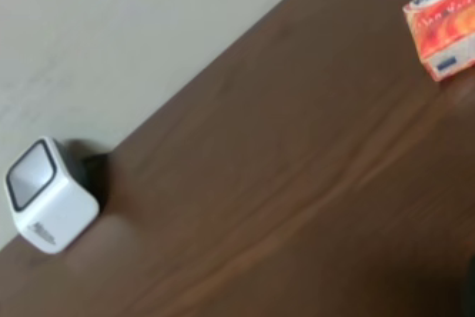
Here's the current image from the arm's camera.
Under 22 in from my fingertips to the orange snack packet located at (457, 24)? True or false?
true
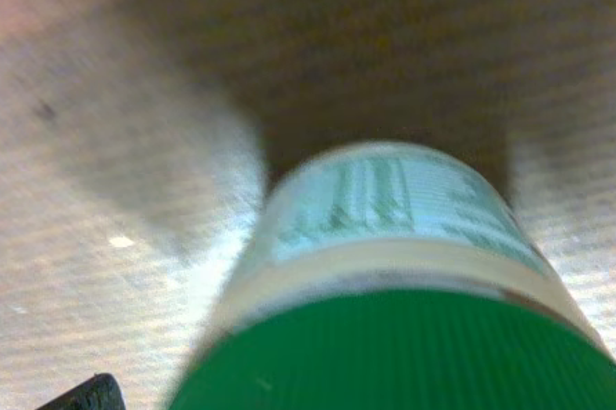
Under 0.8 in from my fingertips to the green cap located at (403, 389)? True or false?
false
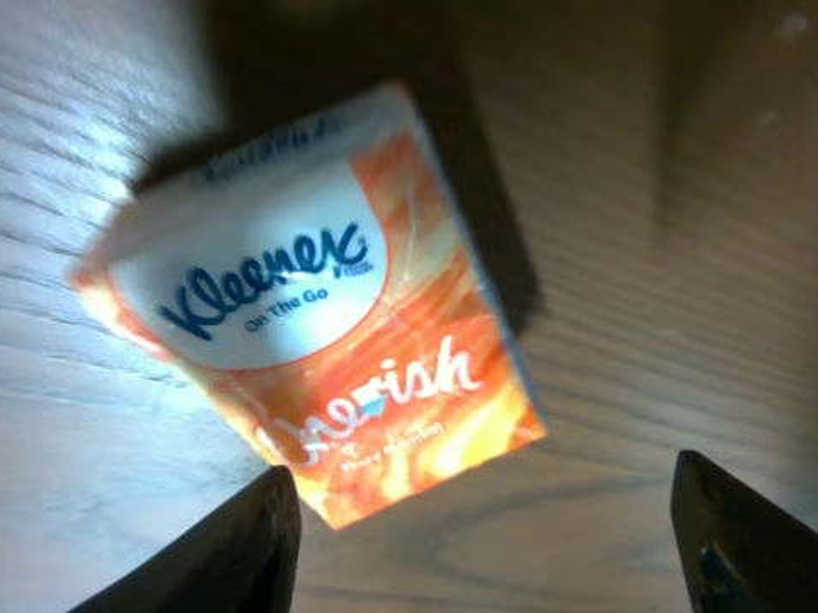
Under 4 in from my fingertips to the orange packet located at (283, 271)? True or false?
true
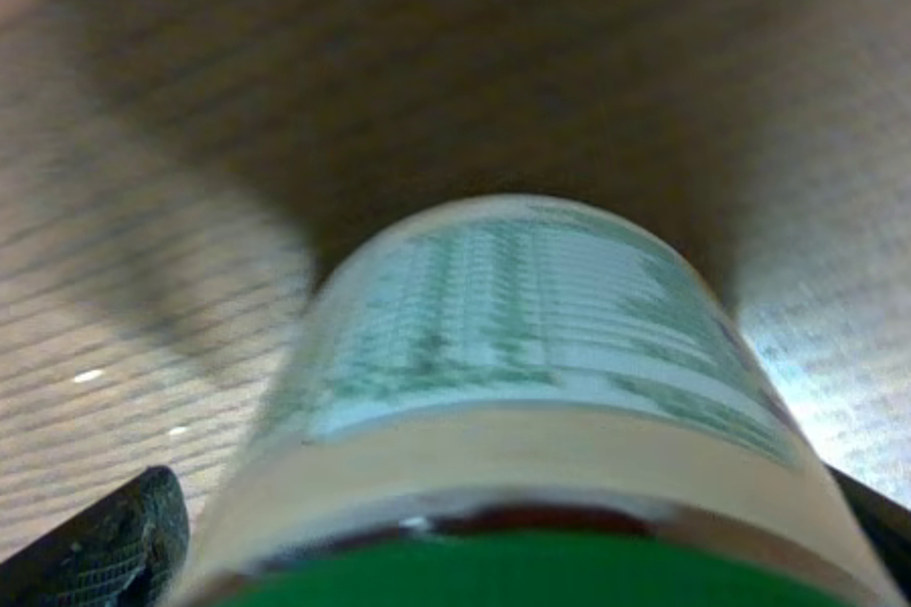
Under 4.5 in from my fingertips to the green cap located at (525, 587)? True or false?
true
